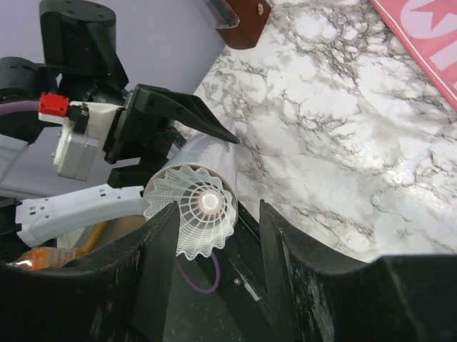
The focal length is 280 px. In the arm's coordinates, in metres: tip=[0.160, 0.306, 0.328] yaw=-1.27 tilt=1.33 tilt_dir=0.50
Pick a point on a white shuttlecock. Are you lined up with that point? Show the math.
White shuttlecock: pixel (207, 204)
Where the gripper would land if lowered straight down: (367, 255)
Offset right in the picture ≈ -0.041 m
Offset up in the picture ≈ 0.018 m
Picture right, in the arm's axes = (cos(yaw), sin(yaw)) = (cos(-1.27), sin(-1.27)) = (0.296, -0.955)
Picture up, in the arm's axes = (-sin(yaw), cos(yaw)) = (0.955, 0.296)
Move = offset right × picture right + offset up × picture up = -0.041 × (0.296, -0.955) + 0.018 × (0.955, 0.296) = (0.005, 0.044) m
Target = tip + move = (0.160, 0.306) + (0.005, 0.044) = (0.165, 0.350) m
Distance to move = √(0.005² + 0.044²) = 0.044 m
Lined up (within 0.02 m)? 0.044 ≥ 0.02, so no
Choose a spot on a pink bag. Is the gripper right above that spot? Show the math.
Pink bag: pixel (424, 24)
Where the gripper would land if lowered straight down: (367, 255)
Offset right in the picture ≈ 0.140 m
Offset up in the picture ≈ 0.303 m
Picture right, in the arm's axes = (cos(yaw), sin(yaw)) = (cos(-1.27), sin(-1.27)) = (0.296, -0.955)
Picture up, in the arm's axes = (-sin(yaw), cos(yaw)) = (0.955, 0.296)
Move = offset right × picture right + offset up × picture up = 0.140 × (0.296, -0.955) + 0.303 × (0.955, 0.296) = (0.331, -0.044) m
Target = tip + move = (0.160, 0.306) + (0.331, -0.044) = (0.491, 0.262) m
Distance to move = √(0.331² + (-0.044)²) = 0.334 m
Lined up (within 0.02 m)? 0.334 ≥ 0.02, so no
